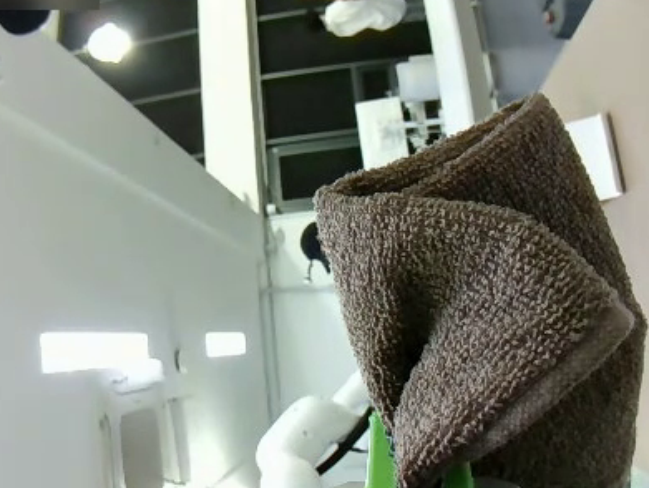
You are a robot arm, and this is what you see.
**Question:** In terms of depth, which comes first from the camera: point x=278, y=253 or point x=72, y=83?
**Answer:** point x=72, y=83

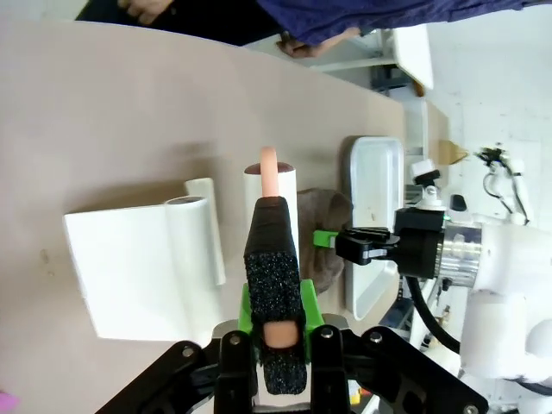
**Question:** In terms of depth, which comes first from the camera: point x=298, y=139 or point x=494, y=254?
**Answer:** point x=494, y=254

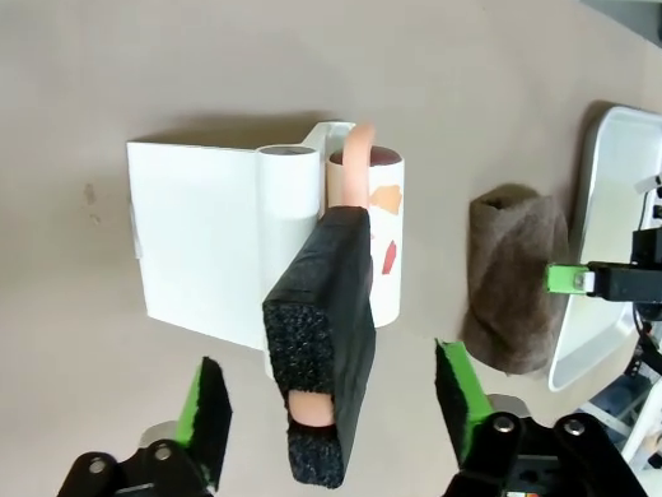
**Question:** In terms of depth, which comes first from the camera: point x=465, y=310 or point x=234, y=172?
**Answer:** point x=234, y=172

